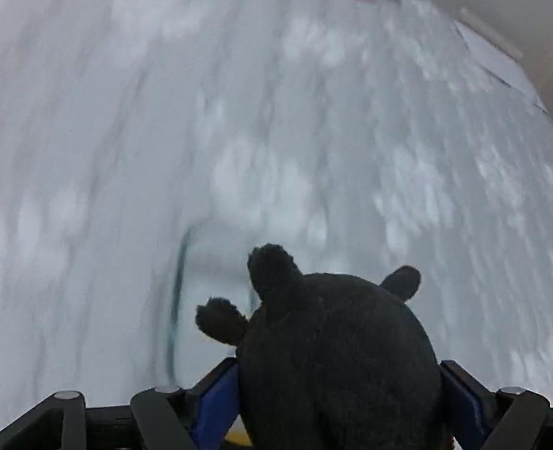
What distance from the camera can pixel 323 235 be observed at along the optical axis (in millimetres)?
430

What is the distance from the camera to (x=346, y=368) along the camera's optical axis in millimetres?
111

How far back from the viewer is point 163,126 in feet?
1.354

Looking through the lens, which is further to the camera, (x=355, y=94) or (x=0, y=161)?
(x=355, y=94)

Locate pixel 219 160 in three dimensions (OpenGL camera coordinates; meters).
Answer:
(-0.054, 0.060, -0.422)

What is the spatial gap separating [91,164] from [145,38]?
0.196 metres

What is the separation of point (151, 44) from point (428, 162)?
39.0cm

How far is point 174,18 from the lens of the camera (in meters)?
0.517

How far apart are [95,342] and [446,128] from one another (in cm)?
61.9

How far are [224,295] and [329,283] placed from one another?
22.6 cm

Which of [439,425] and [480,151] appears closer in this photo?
[439,425]

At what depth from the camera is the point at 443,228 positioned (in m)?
0.533

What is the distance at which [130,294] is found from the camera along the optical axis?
0.310 meters

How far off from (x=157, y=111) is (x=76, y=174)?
4.39 inches

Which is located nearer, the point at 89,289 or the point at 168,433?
the point at 168,433

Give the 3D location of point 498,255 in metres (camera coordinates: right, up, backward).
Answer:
(0.294, -0.038, -0.562)

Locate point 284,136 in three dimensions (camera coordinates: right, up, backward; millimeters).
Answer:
(8, 94, -486)

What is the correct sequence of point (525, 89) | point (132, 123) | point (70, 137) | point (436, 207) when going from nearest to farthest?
1. point (70, 137)
2. point (132, 123)
3. point (436, 207)
4. point (525, 89)

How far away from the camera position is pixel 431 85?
0.767 m

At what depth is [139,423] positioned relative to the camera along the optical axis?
8.5cm

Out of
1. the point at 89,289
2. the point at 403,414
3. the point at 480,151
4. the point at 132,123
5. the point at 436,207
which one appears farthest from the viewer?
the point at 480,151

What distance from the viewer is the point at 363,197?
1.609ft

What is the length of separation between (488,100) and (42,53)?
859 millimetres
